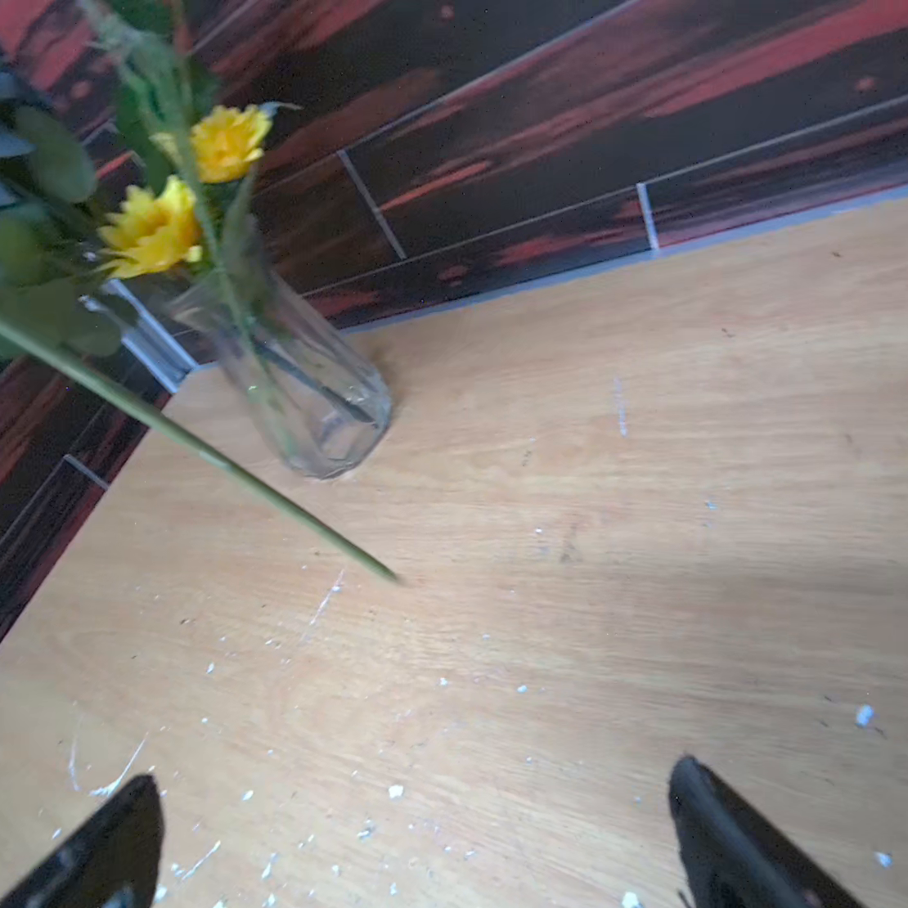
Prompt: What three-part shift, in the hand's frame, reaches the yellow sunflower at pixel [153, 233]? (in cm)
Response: Left by 16.1 cm, up by 6.7 cm and forward by 30.9 cm

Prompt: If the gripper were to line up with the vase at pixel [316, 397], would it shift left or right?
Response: Left

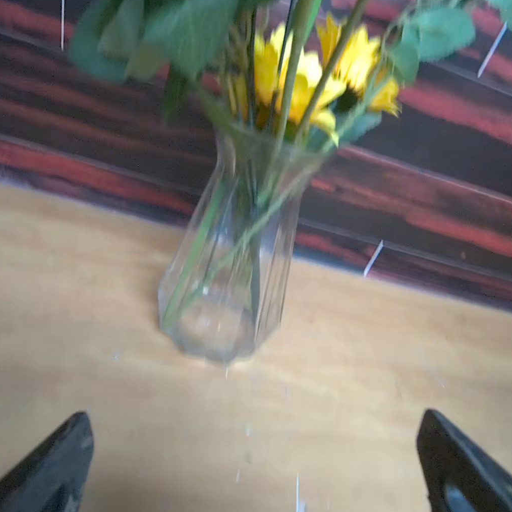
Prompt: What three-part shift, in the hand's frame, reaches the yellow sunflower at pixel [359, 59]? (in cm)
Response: Right by 7.1 cm, up by 8.4 cm and forward by 17.8 cm

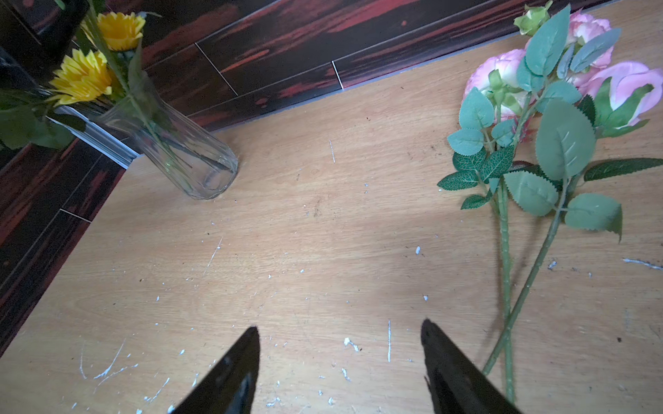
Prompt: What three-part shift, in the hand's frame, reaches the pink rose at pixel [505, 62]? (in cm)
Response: Right by 18.9 cm, up by 10.5 cm and forward by 24.0 cm

